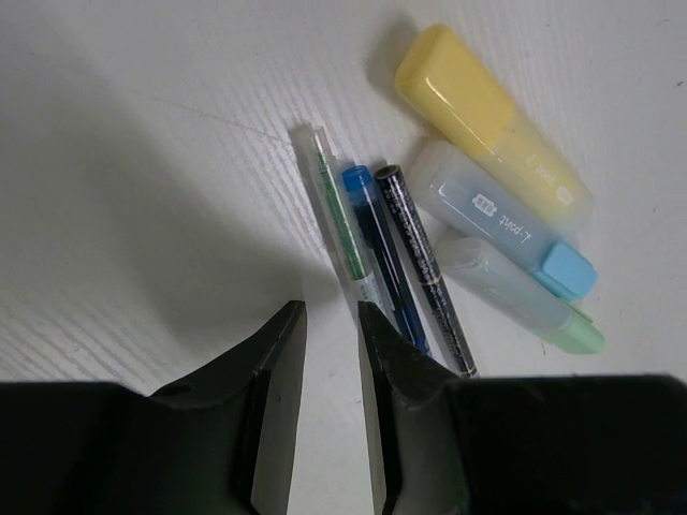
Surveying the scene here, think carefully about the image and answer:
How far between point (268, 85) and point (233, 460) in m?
0.10

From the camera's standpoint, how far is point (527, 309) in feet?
0.60

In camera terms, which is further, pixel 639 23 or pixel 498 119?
pixel 639 23

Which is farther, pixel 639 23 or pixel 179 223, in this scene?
pixel 639 23

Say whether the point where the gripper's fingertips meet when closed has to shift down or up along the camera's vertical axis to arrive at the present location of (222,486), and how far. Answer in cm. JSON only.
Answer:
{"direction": "down", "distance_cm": 1.8}

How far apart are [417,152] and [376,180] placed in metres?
0.02

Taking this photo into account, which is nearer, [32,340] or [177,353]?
[32,340]

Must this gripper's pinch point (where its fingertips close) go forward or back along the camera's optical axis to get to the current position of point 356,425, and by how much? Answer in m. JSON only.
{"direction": "forward", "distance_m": 0.036}

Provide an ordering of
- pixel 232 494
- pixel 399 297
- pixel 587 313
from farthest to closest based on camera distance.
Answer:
pixel 587 313 → pixel 399 297 → pixel 232 494

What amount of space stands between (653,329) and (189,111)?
12.30 inches

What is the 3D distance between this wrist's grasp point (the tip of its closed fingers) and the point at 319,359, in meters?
0.03

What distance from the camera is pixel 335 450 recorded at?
0.606 feet

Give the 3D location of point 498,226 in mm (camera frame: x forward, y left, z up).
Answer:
(161, -58, 14)

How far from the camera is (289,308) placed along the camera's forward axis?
0.438ft

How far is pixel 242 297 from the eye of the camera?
0.14 meters

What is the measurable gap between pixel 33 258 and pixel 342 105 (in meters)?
0.10

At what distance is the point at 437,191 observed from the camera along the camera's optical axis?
0.15 metres

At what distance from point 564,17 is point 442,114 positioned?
0.08 m

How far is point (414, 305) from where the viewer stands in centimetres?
16.8

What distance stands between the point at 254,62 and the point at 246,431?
3.82 inches

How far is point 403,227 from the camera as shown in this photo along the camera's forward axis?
0.15 metres

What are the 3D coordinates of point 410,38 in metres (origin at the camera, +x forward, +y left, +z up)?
(0.134, -0.021, 0.072)

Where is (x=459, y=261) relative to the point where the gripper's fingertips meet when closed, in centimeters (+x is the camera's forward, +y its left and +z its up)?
(1.4, -5.0, 1.7)

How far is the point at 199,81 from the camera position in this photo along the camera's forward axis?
0.11 meters

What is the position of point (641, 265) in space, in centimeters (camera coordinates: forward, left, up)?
(24.5, -17.4, -0.1)

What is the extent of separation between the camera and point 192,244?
0.13m

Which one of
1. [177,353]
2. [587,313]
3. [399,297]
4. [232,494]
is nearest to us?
[232,494]
